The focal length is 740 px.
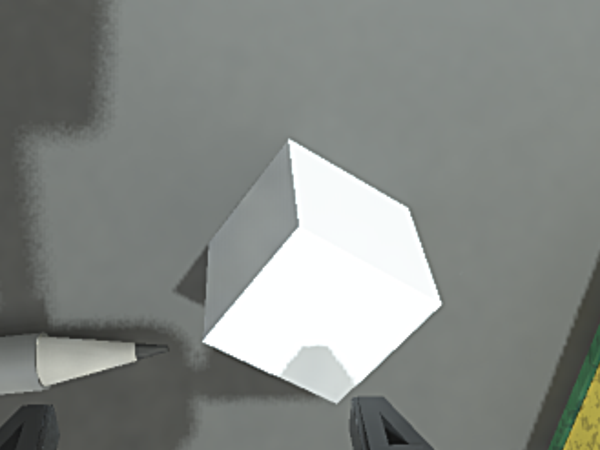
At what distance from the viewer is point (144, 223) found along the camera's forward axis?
0.645 feet

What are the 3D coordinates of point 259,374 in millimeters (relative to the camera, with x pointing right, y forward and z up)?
(-13, 232, -46)

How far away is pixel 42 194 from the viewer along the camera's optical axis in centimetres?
18.9

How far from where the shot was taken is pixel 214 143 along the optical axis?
0.18 meters

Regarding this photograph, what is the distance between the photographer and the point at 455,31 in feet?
0.57

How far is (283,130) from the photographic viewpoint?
0.18 metres

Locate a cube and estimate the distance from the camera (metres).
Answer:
(316, 276), 0.162 metres

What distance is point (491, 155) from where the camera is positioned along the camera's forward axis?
0.631 ft

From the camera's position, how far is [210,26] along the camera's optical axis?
16.7cm

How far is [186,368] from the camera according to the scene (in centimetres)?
22.8
